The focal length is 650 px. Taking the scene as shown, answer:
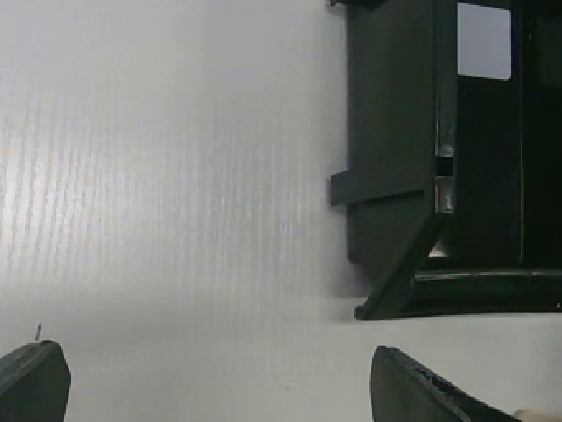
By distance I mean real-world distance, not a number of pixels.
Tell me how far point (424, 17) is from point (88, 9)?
0.424 feet

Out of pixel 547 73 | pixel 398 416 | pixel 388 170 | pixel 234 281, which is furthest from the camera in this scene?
pixel 547 73

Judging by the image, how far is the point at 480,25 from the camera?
33.1cm

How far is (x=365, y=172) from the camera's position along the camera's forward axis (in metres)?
0.265

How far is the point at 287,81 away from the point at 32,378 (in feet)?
0.659

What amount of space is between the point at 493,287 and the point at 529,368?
0.081m

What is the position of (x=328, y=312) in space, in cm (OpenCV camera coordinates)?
(2.1, 4.6, 28.9)

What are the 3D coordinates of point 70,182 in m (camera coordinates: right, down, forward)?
(-0.083, -0.011, 0.251)

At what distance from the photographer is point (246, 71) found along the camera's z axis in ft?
0.933

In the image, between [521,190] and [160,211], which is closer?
[160,211]

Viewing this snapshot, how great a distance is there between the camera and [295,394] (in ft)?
0.918

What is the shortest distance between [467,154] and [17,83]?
8.12 inches

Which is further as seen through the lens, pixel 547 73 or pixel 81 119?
pixel 547 73

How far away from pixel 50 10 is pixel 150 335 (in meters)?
0.134

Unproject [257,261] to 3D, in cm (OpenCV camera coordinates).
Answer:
(-1.0, 2.2, 27.9)

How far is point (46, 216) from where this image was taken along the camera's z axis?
0.809 feet

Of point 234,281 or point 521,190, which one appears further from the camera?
point 521,190

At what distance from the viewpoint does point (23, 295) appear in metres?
0.240

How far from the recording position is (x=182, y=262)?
26.5 cm

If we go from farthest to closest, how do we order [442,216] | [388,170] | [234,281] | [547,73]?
1. [547,73]
2. [234,281]
3. [388,170]
4. [442,216]

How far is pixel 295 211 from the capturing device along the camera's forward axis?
11.31 inches

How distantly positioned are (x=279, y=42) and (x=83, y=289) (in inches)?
5.36

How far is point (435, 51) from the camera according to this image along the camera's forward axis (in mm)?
227
